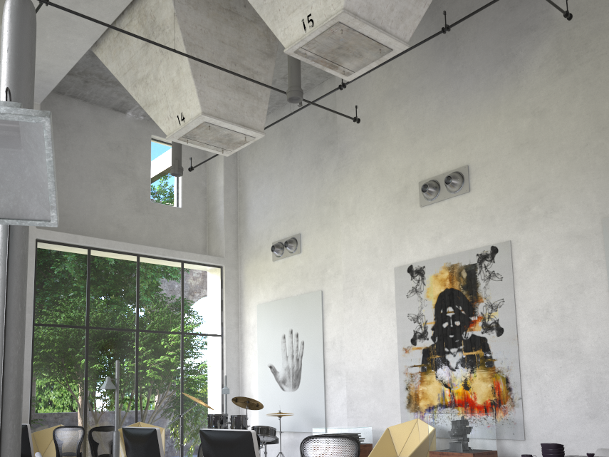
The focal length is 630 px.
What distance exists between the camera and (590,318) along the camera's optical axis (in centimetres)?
852

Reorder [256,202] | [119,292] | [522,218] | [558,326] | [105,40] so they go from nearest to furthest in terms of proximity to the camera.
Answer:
[558,326] < [522,218] < [105,40] < [256,202] < [119,292]

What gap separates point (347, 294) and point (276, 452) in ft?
14.3

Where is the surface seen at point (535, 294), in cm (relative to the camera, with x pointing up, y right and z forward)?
(-97, 342, 920)

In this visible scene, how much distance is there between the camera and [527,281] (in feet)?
30.7

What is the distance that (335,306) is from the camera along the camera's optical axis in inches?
515

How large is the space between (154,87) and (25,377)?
20.2 feet

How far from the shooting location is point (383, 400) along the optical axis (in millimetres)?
11039

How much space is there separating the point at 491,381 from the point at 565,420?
1291 mm

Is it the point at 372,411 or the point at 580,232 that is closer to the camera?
the point at 580,232

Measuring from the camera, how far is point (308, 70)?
14.1 meters

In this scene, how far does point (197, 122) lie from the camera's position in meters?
10.0

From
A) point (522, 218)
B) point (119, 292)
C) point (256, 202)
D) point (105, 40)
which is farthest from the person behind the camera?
point (119, 292)

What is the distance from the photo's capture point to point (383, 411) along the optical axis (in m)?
11.0

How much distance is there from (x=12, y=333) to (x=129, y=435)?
195 inches

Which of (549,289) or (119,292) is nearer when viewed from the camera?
(549,289)

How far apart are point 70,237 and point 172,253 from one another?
2399mm

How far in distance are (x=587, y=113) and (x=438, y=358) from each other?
14.1 ft

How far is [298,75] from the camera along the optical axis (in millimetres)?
9004

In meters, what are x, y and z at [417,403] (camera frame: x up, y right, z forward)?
(-2.99, 1.95, 10.43)

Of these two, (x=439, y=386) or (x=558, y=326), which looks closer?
(x=558, y=326)

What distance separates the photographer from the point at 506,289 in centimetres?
956

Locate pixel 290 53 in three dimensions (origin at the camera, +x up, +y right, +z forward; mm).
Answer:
(2233, -183, 8467)
